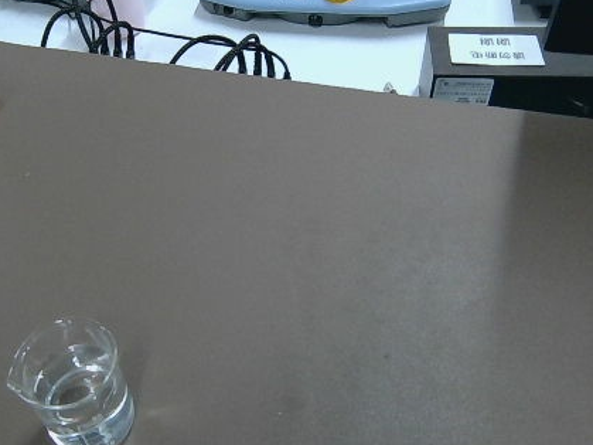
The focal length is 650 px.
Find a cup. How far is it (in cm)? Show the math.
Position in the image: (88, 423)
Opposite edges: (40, 419), (116, 355)
Size in the image = √((116 − 40)² + (419 − 355)²) = 99 px
Actual size ≈ 4.6 cm
Depth = focal length × actual size / size in the image = 650 × 4.6 / 99 = 30.2 cm
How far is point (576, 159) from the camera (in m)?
0.448
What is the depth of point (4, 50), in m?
0.599
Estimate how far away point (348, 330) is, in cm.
37.4
